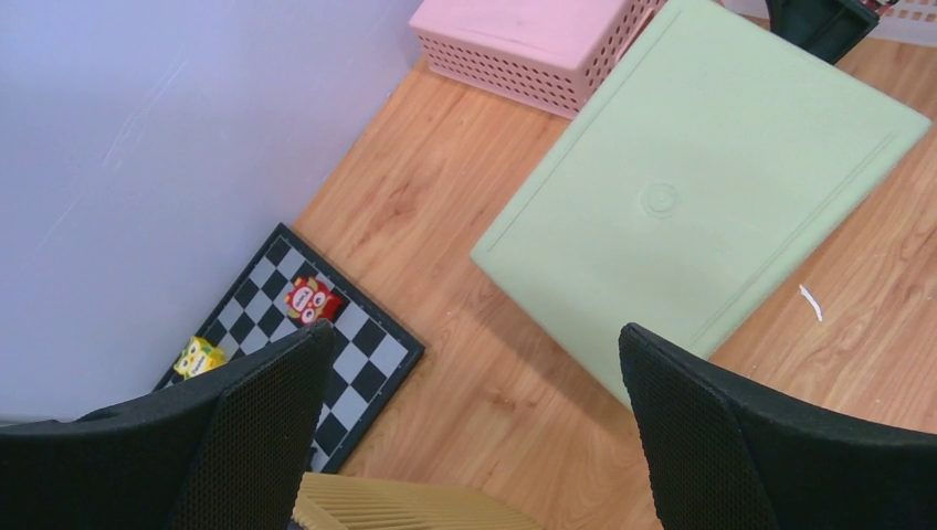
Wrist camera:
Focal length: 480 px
* **gripper advance to level with the pink basket at column 535, row 50:** 0.430 m.
* **the pink basket at column 535, row 50 side relative to gripper (left/right):** Right.
